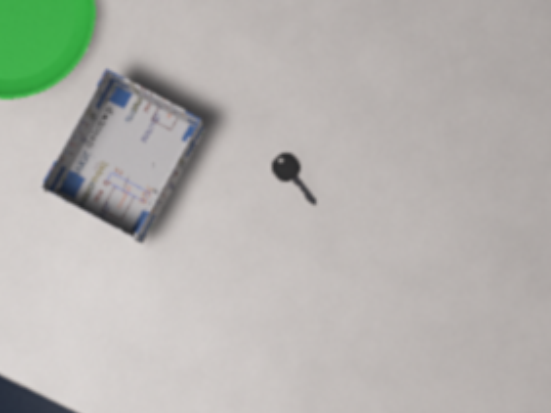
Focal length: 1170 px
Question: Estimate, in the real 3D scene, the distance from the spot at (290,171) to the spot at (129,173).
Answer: about 14.5 cm

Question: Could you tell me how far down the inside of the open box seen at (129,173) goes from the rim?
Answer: about 7.0 cm

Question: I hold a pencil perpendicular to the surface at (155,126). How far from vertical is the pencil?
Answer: about 0 degrees

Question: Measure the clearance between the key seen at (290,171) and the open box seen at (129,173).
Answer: about 6.8 cm

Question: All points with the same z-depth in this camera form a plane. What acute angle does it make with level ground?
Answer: about 4 degrees

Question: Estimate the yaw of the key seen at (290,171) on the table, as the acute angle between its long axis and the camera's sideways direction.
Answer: about 52 degrees

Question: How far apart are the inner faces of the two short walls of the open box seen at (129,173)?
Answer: about 11.4 cm

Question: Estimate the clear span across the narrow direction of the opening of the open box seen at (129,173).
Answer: about 8.9 cm

